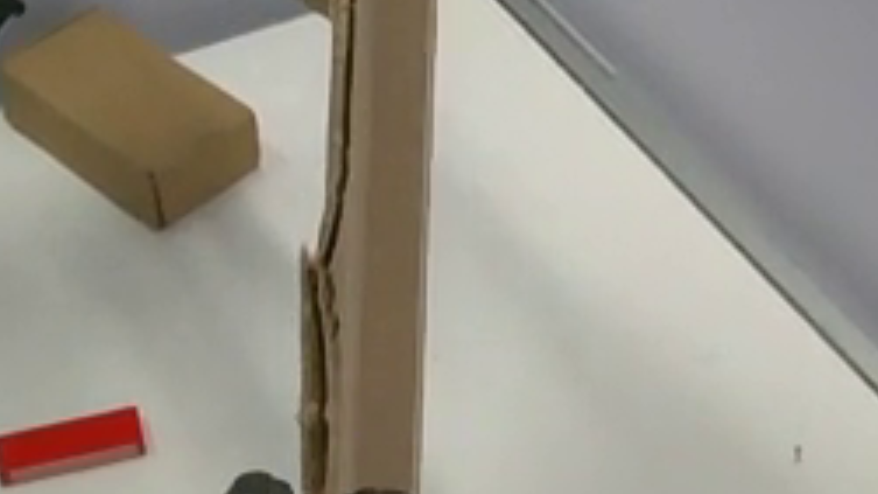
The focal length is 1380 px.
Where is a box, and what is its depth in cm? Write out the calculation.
Pixel: (99, 96)
Endpoints: (83, 175), (171, 57)
Apparent size = √((171 - 83)² + (175 - 57)²) = 147 px
Real size ≈ 10.8 cm
Distance = focal length · real size / apparent size = 1380 · 10.8 / 147 = 101.4 cm
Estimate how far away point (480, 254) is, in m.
0.922
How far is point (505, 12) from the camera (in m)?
1.107
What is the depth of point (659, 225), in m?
0.938
